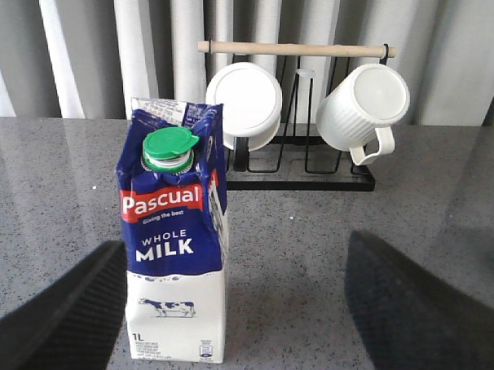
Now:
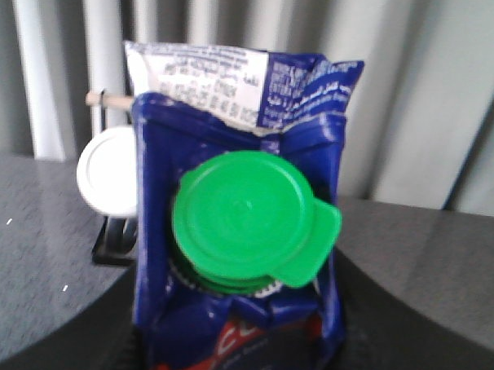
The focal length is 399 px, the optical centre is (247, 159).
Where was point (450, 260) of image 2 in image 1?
out of view
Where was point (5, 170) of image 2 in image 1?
[106, 128]
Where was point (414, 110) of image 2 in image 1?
[454, 37]
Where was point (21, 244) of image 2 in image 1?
hidden
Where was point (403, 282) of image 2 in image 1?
[463, 179]
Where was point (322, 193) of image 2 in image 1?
on the gripper
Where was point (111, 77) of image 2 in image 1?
[191, 36]
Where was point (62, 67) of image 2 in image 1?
[149, 31]
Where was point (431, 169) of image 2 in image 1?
[471, 91]
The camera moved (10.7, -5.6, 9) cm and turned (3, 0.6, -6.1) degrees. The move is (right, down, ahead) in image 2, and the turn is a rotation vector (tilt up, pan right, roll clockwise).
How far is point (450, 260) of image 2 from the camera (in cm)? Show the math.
Same point in image 1: out of view, so can't triangulate
Depth: about 53.3 cm
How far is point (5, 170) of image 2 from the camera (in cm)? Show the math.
Same point in image 1: (106, 128)
Lens distortion: small
Without the rotation = (106, 128) rotated by (-3, -0.6, 6.1) degrees = (105, 134)
Disparity in x = 105 - 5 = 100 px
Pixels from centre = 105 - 247 = -142 px
Depth = (focal length * move right - pixels from centre * move ahead) / disparity = (399 * 10.7 - (-142) * 9) / 100 = (4269.3 - (-1278)) / 100 = 5547.3 / 100 = 55.5 cm
